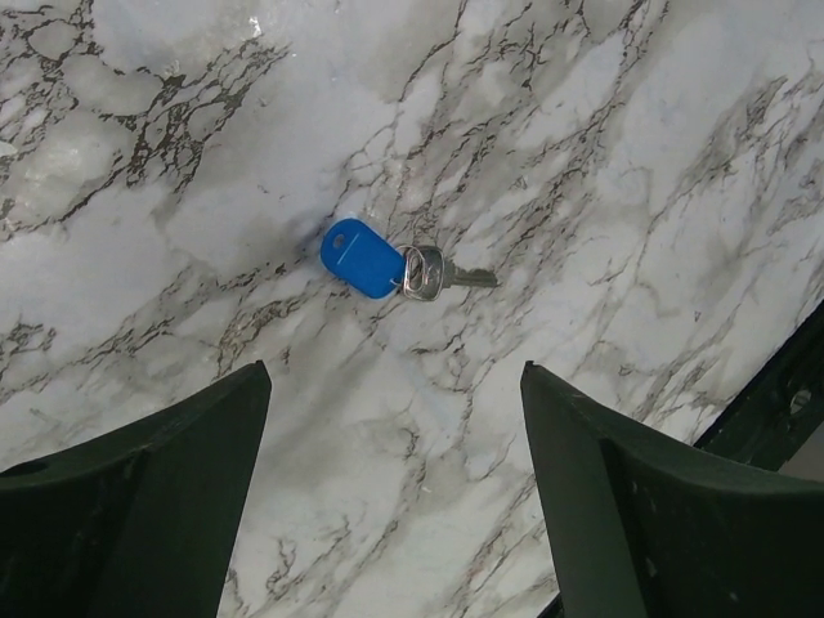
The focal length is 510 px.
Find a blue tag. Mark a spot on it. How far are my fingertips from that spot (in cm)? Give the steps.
Where the fingertips would meet: pixel (393, 378), depth ≈ 14.9 cm
Blue tag: pixel (355, 254), depth ≈ 19.4 cm
Ahead = object depth - fingertip depth = 19.4 - 14.9 = 4.5 cm
Right of the fingertips ≈ -1.6 cm
Down from the fingertips ≈ -4.2 cm
Straight-line distance = √(ahead² + right² + down²) = √(4.5² + (-1.6)² + (-4.2)²) = 6.4 cm
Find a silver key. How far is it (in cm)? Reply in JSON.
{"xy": [430, 273], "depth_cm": 22.7}
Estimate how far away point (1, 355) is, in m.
0.16
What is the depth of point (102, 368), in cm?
17.7
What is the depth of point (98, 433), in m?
0.18
